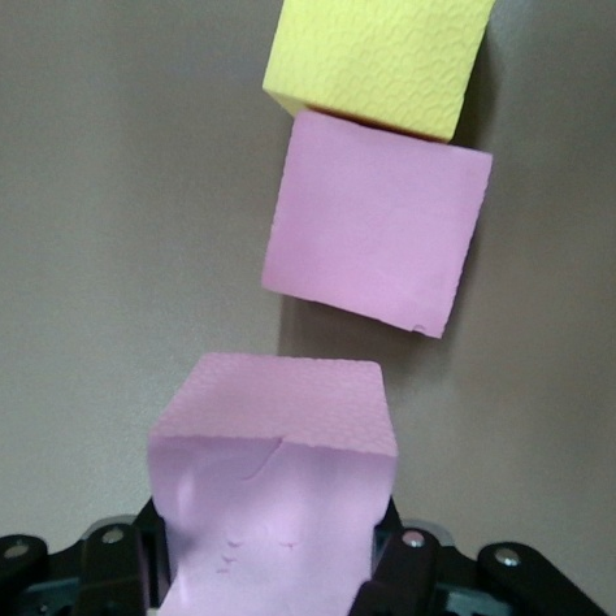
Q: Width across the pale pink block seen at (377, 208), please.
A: 6 cm
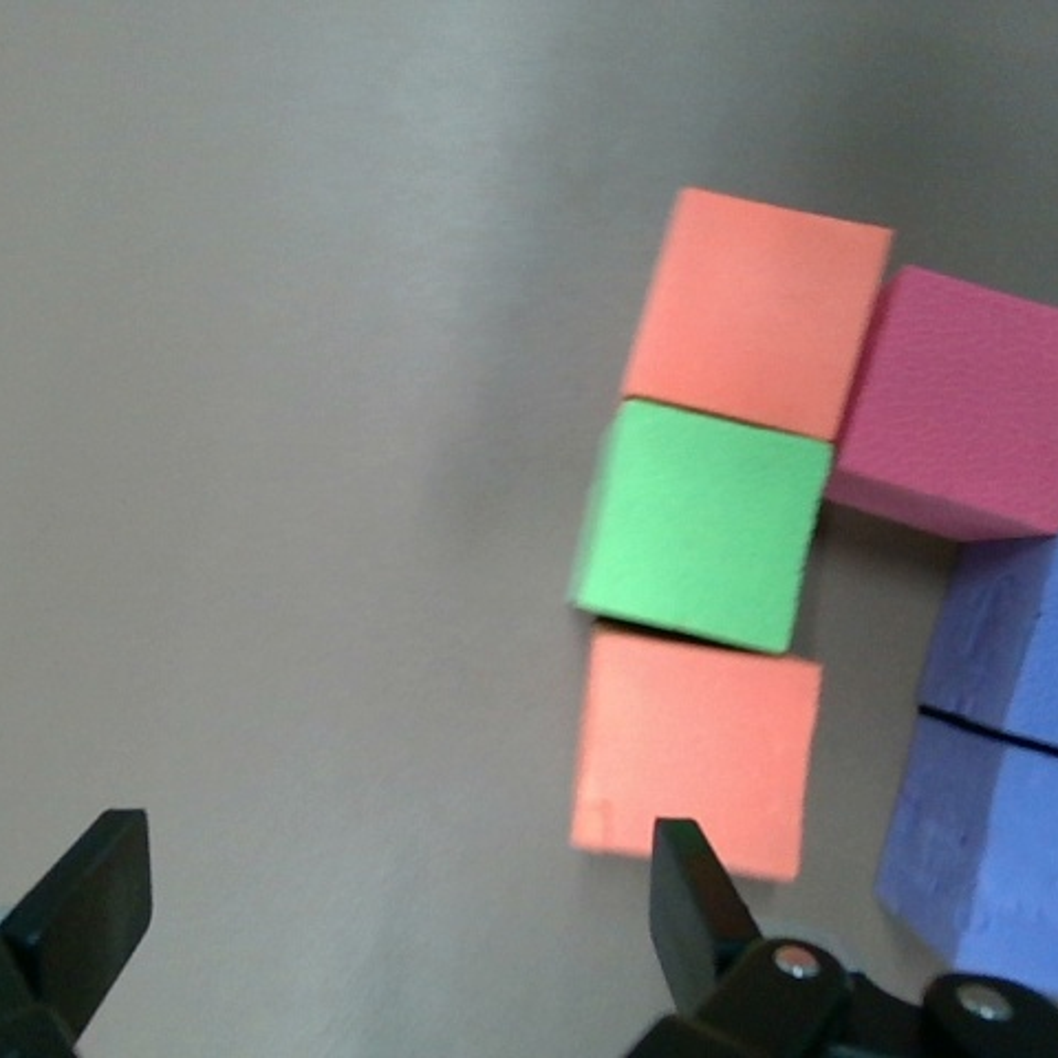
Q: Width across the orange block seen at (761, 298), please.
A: 6 cm
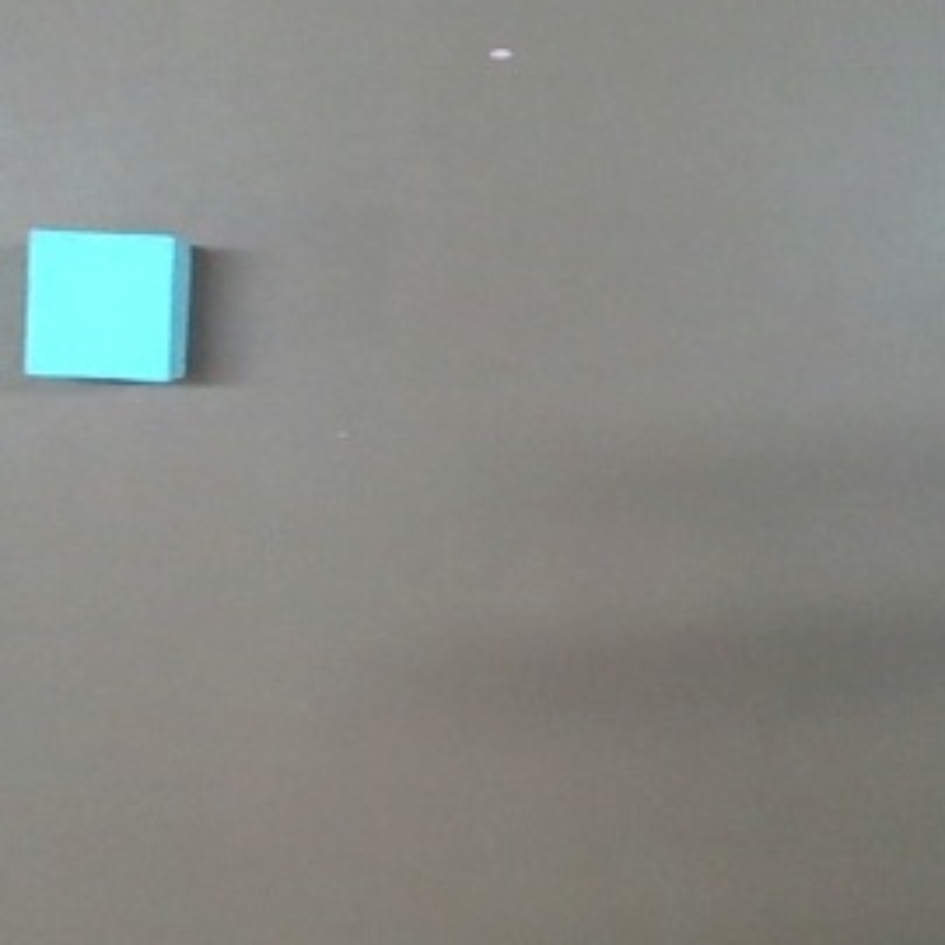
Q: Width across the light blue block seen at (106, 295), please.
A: 6 cm
